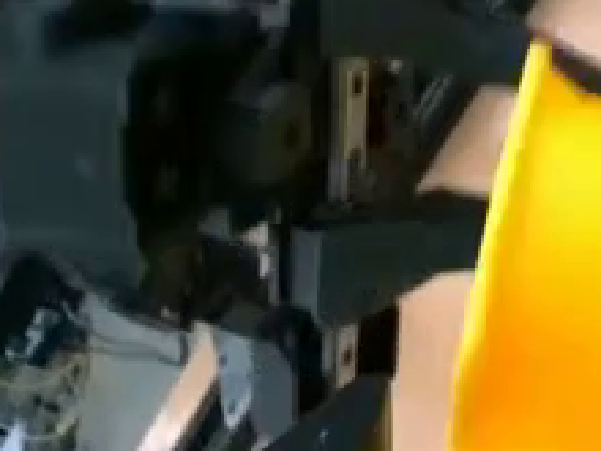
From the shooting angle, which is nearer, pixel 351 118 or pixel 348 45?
pixel 348 45

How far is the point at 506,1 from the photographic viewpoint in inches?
20.14

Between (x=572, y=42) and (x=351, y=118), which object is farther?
(x=572, y=42)

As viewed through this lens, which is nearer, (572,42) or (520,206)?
(520,206)

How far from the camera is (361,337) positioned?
0.27 metres

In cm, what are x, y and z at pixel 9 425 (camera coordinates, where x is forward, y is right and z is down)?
(450.5, -137.1, 96.8)

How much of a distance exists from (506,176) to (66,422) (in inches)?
176.34

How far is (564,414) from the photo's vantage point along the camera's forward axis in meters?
0.13

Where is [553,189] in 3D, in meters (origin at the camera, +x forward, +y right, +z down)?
(0.126, 0.037, -0.005)

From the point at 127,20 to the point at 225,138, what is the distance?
3.6 cm

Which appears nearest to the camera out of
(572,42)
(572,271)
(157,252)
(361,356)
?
(572,271)

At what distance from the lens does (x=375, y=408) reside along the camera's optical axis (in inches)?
3.67

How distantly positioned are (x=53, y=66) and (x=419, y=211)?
9.7 centimetres

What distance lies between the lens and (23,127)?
203mm

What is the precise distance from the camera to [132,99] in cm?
19.7

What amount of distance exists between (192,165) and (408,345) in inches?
11.80

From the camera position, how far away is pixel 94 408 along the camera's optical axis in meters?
4.16

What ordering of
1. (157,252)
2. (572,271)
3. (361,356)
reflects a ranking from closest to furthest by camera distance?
(572,271) < (157,252) < (361,356)

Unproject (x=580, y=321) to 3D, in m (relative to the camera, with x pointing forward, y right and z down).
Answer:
(0.124, 0.041, 0.014)

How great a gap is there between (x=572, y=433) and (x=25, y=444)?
4.57m

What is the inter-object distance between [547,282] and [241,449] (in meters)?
0.53

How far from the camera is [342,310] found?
0.772ft

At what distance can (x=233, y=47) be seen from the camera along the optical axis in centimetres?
22.7
